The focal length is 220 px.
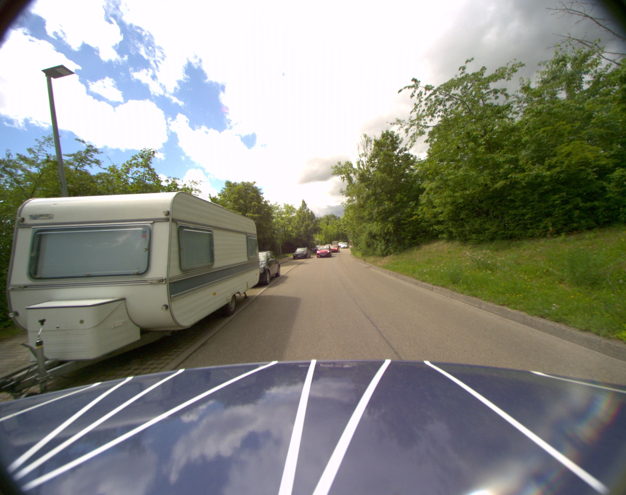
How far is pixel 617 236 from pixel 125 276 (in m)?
10.8

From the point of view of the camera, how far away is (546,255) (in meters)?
6.12

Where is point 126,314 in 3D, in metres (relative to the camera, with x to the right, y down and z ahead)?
(-2.39, 0.82, 2.80)

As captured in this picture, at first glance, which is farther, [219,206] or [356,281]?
[219,206]

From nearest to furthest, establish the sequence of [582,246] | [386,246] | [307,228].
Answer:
[582,246], [386,246], [307,228]

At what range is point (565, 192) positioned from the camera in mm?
6245

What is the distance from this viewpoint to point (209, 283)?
13.1 feet

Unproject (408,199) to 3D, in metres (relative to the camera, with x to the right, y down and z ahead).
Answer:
(6.60, -3.52, 15.45)

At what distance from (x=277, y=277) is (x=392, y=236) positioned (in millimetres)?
8431

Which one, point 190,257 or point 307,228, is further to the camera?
point 307,228

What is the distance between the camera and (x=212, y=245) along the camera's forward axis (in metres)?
4.24

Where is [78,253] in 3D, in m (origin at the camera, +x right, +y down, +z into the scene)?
(-3.15, 0.05, 2.93)

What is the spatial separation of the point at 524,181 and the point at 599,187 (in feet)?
5.30

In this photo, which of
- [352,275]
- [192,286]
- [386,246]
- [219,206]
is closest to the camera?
[192,286]

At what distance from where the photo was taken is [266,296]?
7.73m

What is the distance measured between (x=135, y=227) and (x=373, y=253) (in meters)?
18.4

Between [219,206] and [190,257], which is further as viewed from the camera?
[219,206]

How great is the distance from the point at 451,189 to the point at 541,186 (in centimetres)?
264

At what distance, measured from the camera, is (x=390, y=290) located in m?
8.08

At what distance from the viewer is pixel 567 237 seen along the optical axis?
22.0 ft

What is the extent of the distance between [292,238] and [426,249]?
1314 inches

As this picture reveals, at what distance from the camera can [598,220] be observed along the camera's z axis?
20.3 feet

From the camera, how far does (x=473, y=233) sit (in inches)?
367
